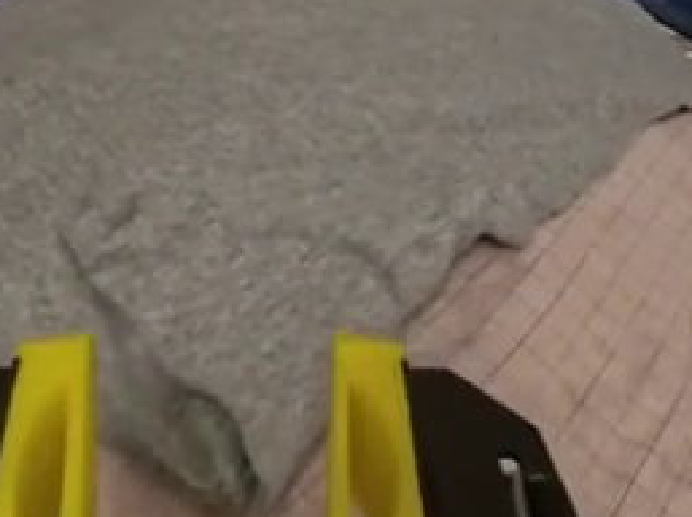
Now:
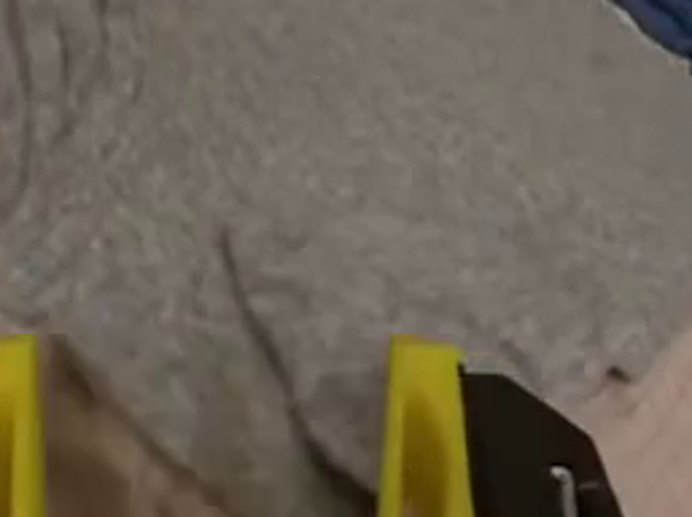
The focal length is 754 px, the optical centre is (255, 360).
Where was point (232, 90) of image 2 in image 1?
[67, 121]
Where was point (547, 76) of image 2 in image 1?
[391, 14]
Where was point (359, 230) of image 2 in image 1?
[194, 194]
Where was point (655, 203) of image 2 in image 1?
[532, 87]
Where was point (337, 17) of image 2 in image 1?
[162, 33]
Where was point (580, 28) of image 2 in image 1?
out of view
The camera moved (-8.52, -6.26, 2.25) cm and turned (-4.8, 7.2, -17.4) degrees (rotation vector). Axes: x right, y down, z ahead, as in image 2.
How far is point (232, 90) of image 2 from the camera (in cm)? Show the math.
Match in image 1: (67, 121)
Lens distortion: too large to triangulate
Depth ≈ 32.1 cm
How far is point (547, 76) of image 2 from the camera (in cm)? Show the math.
Match in image 1: (391, 14)
Lens distortion: too large to triangulate
Depth ≈ 45.5 cm
